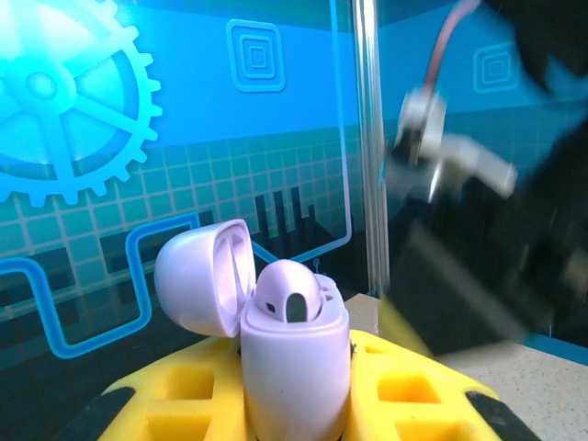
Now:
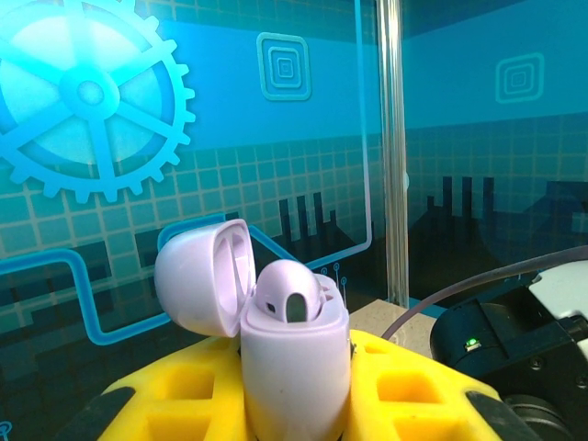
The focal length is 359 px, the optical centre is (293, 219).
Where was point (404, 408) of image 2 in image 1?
on the gripper
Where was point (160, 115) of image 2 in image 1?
[123, 109]
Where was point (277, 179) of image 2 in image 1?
[253, 175]
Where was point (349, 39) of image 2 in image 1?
[324, 26]
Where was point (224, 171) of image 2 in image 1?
[195, 168]
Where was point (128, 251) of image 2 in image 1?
[93, 256]
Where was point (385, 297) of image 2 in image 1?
[366, 291]
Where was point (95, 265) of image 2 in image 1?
[55, 273]
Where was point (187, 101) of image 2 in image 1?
[153, 94]
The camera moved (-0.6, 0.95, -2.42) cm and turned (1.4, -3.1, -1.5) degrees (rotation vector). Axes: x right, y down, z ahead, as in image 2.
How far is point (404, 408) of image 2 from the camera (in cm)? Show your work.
In image 1: it moves with the camera, so can't triangulate
Estimated depth ≈ 6.1 cm
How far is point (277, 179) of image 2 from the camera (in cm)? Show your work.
In image 1: (253, 175)
Lens distortion: small
Corrected for the turn = (253, 175) rotated by (-1.4, 3.1, 1.5) degrees = (274, 183)
Parallax in y = 183 − 179 = 4 px, too small to triangulate
Estimated depth ≈ 67.0 cm
